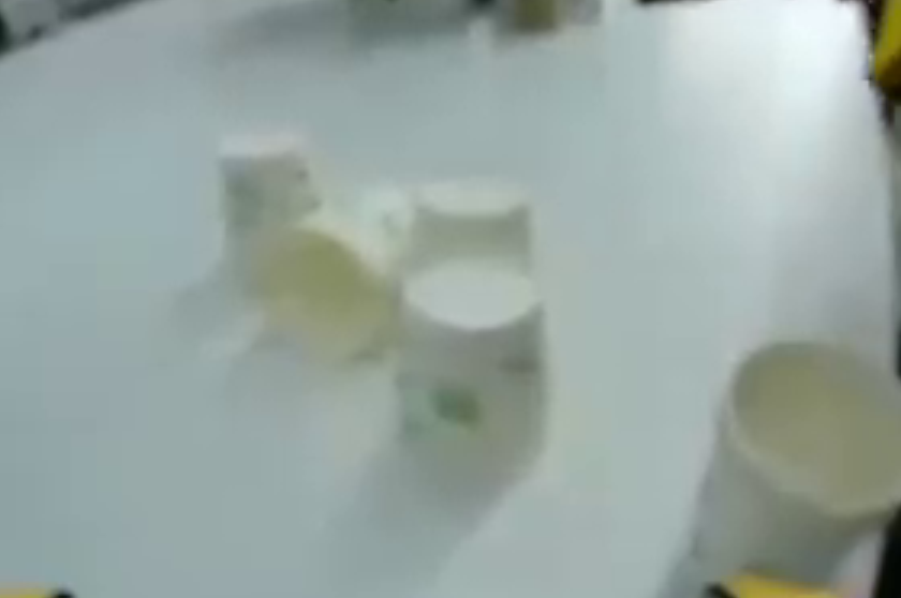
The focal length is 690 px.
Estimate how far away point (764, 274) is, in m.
0.380
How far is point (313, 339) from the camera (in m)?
0.356
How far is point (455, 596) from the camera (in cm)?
24.3
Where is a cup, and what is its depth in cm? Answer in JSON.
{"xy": [471, 374], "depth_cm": 24.8}
